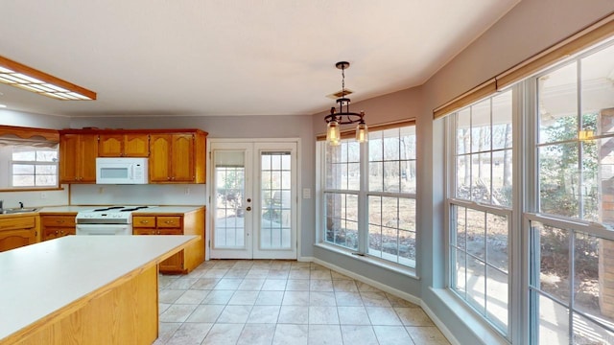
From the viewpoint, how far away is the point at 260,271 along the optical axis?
383cm

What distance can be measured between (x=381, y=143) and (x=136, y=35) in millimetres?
2664

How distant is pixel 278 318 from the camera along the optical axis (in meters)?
2.59

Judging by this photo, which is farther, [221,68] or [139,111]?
[139,111]

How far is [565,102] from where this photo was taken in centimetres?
133

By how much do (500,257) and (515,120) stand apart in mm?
909

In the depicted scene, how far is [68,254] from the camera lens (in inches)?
69.2

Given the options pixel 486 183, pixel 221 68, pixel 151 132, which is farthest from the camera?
pixel 151 132

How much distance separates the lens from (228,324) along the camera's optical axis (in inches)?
98.6

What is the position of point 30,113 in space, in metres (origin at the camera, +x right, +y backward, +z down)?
(-4.22, -4.03, -0.90)

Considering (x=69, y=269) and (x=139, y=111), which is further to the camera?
(x=139, y=111)

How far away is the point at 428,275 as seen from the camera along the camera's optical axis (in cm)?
268

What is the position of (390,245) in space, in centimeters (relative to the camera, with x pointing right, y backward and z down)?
(103, -326, 90)

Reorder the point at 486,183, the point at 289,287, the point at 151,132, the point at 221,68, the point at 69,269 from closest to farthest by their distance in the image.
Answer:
the point at 69,269 → the point at 486,183 → the point at 221,68 → the point at 289,287 → the point at 151,132

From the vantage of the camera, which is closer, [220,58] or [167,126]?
[220,58]

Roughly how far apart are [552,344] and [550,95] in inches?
52.7

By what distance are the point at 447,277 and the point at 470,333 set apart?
24.4 inches

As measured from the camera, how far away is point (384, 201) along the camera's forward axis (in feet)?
10.8

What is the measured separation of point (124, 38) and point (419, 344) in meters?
3.28

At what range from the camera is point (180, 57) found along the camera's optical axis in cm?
219

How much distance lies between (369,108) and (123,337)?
10.7 ft

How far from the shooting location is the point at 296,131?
168 inches

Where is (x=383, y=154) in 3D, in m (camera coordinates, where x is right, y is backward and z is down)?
(0.96, -3.31, -0.22)
